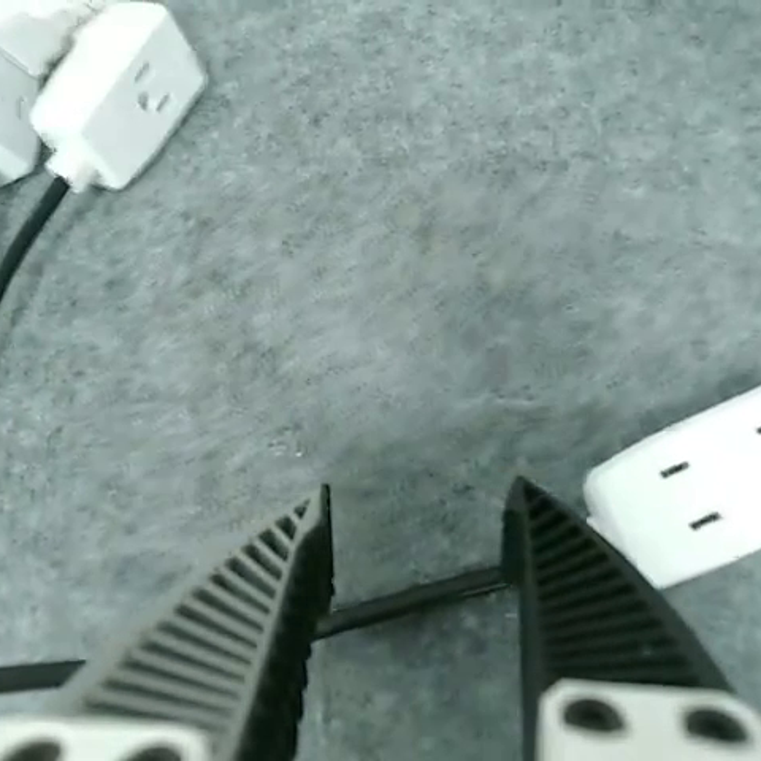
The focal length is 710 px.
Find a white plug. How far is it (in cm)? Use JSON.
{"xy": [742, 476], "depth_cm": 15.4}
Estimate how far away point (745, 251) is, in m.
0.198
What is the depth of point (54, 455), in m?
0.193
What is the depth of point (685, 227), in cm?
20.3
